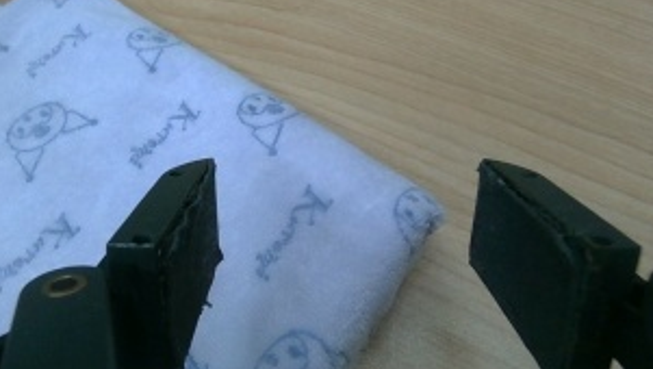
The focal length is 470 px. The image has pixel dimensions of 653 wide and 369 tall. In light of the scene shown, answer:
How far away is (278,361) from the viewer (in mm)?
109

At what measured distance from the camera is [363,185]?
126mm

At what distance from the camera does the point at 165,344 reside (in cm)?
6.9

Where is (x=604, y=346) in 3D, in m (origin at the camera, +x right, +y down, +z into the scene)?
(0.040, 0.023, 0.071)

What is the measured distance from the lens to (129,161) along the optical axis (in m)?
0.14

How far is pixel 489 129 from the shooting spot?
167mm

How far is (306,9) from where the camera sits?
20.4cm

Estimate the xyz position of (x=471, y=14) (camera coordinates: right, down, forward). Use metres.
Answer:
(0.060, -0.071, 0.194)

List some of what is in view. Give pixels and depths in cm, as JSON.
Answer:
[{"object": "towel", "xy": [129, 163], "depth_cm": 14.2}]

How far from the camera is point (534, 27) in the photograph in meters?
0.19

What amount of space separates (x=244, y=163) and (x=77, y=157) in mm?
55

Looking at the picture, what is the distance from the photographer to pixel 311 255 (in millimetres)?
119

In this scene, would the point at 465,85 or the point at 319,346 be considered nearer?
the point at 319,346

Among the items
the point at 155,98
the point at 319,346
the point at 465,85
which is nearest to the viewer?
the point at 319,346

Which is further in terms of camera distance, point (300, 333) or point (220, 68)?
point (220, 68)

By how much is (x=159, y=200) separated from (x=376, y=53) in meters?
0.13

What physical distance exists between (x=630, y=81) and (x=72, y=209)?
19.3 centimetres

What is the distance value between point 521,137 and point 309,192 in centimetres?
8.3
